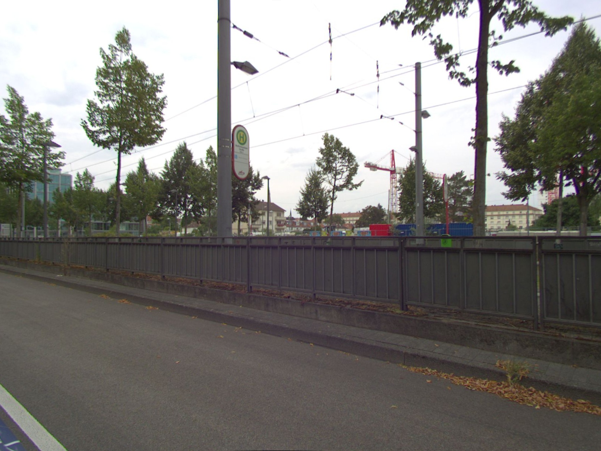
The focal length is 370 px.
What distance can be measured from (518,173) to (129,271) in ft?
85.9

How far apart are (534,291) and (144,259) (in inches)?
307

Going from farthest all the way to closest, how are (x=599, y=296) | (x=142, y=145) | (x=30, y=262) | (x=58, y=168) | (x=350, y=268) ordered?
(x=58, y=168) > (x=30, y=262) > (x=142, y=145) > (x=350, y=268) > (x=599, y=296)

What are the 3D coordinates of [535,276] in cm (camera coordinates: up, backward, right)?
(-51, -403, 242)

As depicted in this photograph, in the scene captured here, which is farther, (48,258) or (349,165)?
(349,165)

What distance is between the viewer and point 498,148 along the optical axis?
25624 mm

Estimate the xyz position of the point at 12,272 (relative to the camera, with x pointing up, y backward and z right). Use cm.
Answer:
(-170, -1335, -1071)

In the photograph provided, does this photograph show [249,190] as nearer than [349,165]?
No

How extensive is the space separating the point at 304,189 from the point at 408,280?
31393 mm

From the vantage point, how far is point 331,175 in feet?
64.8

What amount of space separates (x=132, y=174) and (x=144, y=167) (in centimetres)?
202

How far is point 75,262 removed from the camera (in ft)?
37.3

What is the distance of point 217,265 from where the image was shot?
7.15 metres

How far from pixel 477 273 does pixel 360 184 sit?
1581 cm

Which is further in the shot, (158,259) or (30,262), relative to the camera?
(30,262)

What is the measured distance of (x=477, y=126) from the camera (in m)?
4.79

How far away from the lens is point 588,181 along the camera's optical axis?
22786 mm

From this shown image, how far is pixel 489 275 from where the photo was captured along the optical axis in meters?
4.29

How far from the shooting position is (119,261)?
31.6ft

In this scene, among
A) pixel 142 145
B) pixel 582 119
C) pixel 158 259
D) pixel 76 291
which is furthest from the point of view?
pixel 582 119

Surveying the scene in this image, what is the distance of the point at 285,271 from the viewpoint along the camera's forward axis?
6.07 metres

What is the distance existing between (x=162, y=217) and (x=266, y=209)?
1421 inches

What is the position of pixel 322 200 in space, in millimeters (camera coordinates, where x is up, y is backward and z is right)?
(2149, -34148, 1941)
